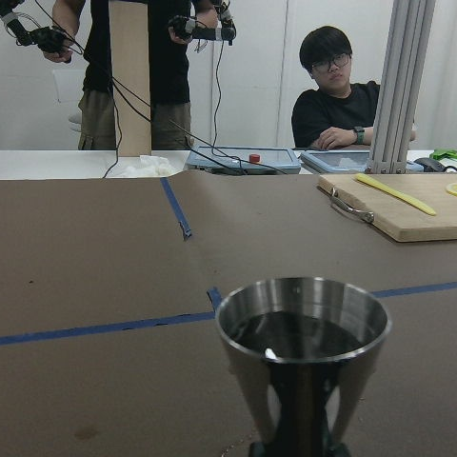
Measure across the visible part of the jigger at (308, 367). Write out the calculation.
Actual size ≈ 4.7 cm
Edge pixels: (231, 367), (374, 367)
Size in the image = 374 - 231 = 143 px
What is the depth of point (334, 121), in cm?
176.7
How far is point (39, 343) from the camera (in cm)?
29.8
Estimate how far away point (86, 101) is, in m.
1.503
